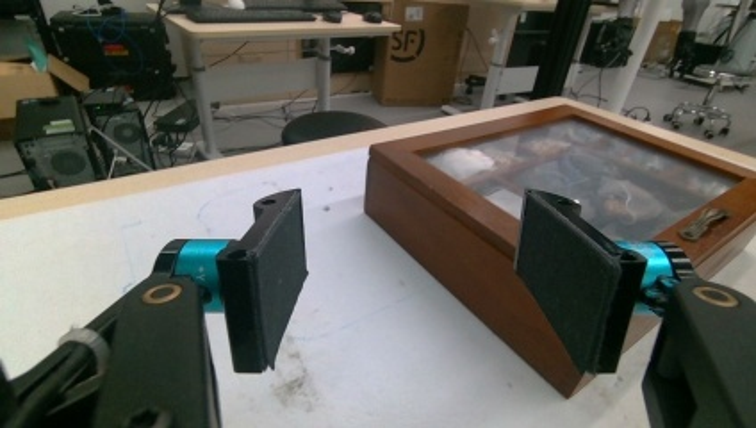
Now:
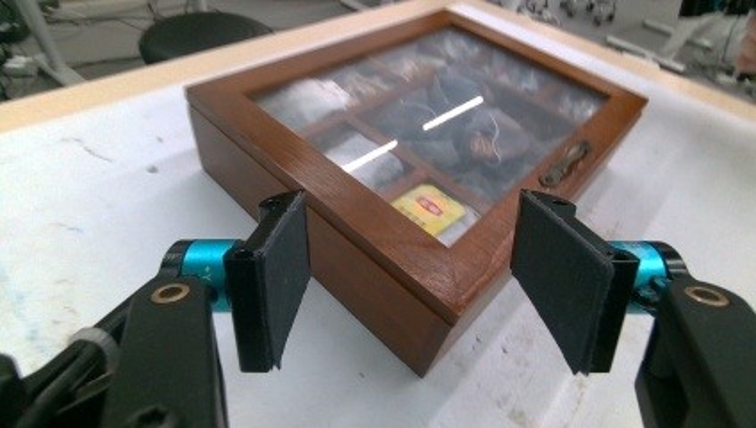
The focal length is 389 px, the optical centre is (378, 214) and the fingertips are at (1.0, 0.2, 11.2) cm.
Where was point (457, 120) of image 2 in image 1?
[589, 186]
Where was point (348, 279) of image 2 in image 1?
[500, 297]
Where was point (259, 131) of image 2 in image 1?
[430, 176]
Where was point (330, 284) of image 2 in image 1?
[476, 305]
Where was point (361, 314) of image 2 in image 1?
[505, 334]
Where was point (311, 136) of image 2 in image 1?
[469, 185]
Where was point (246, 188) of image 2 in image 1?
[409, 223]
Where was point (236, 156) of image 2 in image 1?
[406, 196]
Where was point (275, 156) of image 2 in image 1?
[446, 193]
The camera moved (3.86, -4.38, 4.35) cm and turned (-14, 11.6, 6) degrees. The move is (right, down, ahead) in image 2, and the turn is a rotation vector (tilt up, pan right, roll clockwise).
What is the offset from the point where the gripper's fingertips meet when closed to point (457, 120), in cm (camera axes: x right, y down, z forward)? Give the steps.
In image 1: (589, 186)
Lens distortion: small
Without the rotation = (589, 186) rotated by (14, -11.6, -6) degrees = (495, 75)
Parallax in y = 75 - 120 = -45 px
Pixels from centre = 75 - 214 = -139 px
Depth = (focal length * move down - pixels from centre * move ahead) / parallax = (389 * (-4.38) - (-139) * 4.35) / (-45) = (-1703.82 - (-604.65)) / (-45) = -1099.17 / (-45) = 24.4 cm
Right of the camera = (x - centre x) * depth / focal length = (457 - 378) * 24.4 / 389 = 5.0 cm
Down from the camera = (y - centre y) * depth / focal length = (120 - 214) * 24.4 / 389 = -5.9 cm
Offset = (right, down, depth) - fingertips = (5.0, -5.9, 24.4) - (1.0, 0.2, 11.2) = (4.0, -6.1, 13.2) cm
Between the fingers? no
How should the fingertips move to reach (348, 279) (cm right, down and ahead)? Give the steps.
In image 1: (500, 297)
Lens distortion: small
Without the rotation = (500, 297) rotated by (14, -11.6, -6) degrees = (419, 191)
Parallax in y = 191 - 279 = -88 px
Pixels from centre = 191 - 214 = -23 px
Depth = (focal length * move down - pixels from centre * move ahead) / parallax = (389 * (-4.38) - (-23) * 4.35) / (-88) = (-1703.82 - (-100.05)) / (-88) = -1603.77 / (-88) = 18.2 cm
Right of the camera = (x - centre x) * depth / focal length = (348 - 378) * 18.2 / 389 = -1.4 cm
Down from the camera = (y - centre y) * depth / focal length = (279 - 214) * 18.2 / 389 = 3.0 cm
Offset = (right, down, depth) - fingertips = (-1.4, 3.0, 18.2) - (1.0, 0.2, 11.2) = (-2.4, 2.8, 7.0) cm
Between the fingers? no
